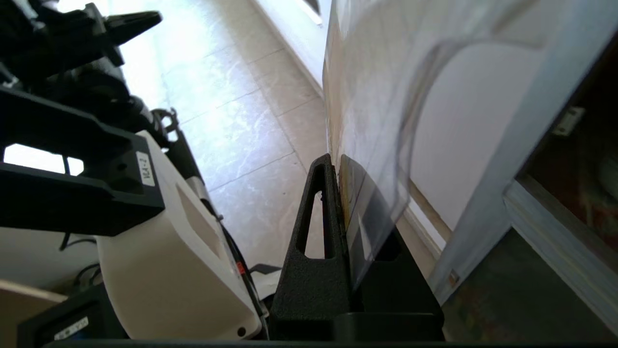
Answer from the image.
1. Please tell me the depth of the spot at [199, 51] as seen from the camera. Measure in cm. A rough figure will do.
Approx. 245 cm.
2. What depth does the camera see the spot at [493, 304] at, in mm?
Approx. 591 mm.
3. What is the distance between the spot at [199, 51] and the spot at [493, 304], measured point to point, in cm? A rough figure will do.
Approx. 252 cm.
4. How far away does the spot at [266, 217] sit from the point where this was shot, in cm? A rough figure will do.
Approx. 153 cm.
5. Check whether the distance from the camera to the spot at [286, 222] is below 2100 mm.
Yes.
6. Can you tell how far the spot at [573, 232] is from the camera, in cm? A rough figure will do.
Approx. 34 cm.
